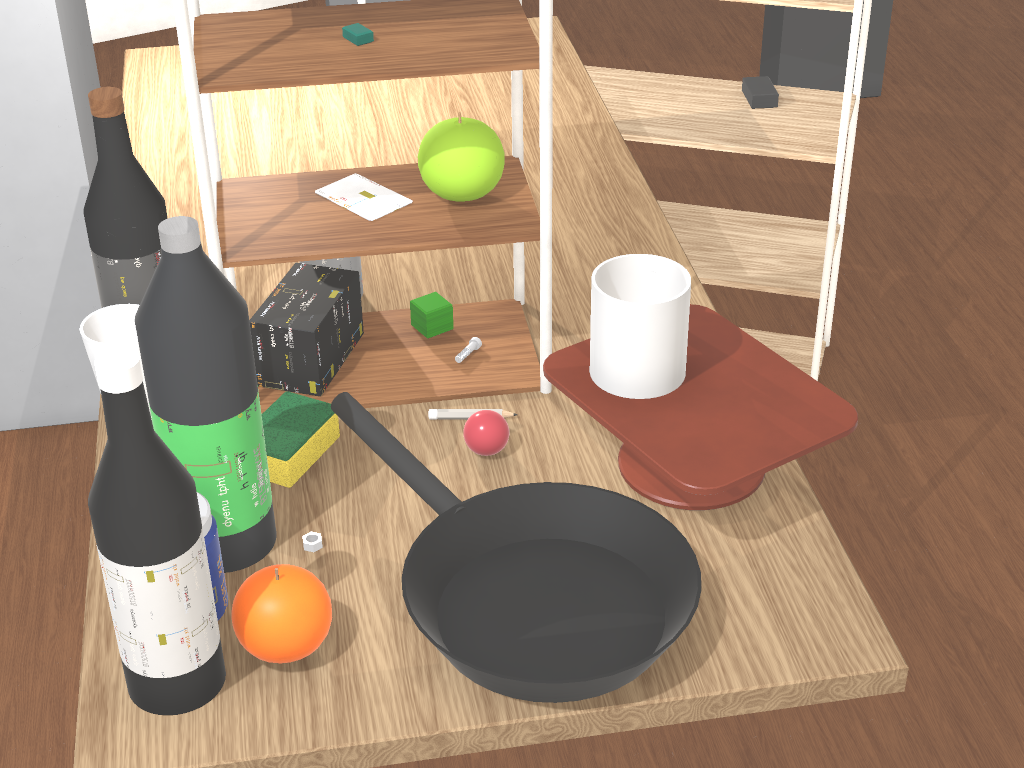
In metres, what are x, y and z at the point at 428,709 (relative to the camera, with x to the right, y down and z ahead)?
(-0.064, 0.249, 1.192)

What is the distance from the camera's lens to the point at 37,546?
8.437ft

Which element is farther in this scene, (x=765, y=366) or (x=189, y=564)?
(x=765, y=366)

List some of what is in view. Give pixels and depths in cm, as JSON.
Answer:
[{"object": "cube", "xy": [431, 314], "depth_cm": 159.5}, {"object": "pan", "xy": [540, 579], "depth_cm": 130.6}]

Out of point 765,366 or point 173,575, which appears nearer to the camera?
point 173,575

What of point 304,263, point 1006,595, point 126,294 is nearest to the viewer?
point 126,294

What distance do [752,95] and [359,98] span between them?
2.772ft

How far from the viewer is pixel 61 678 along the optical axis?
232.2cm

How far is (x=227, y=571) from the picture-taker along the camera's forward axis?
132.3 cm

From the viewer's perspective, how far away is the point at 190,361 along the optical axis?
120.0 centimetres

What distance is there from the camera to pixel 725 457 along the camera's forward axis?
130.5cm

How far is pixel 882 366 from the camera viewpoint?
9.764 feet

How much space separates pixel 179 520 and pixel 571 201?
0.88m

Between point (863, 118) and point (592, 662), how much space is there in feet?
9.56

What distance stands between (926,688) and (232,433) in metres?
1.39

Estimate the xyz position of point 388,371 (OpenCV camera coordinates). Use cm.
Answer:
(-12.4, -1.3, 156.1)

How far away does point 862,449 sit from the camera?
2.76 m

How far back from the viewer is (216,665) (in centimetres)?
119.6
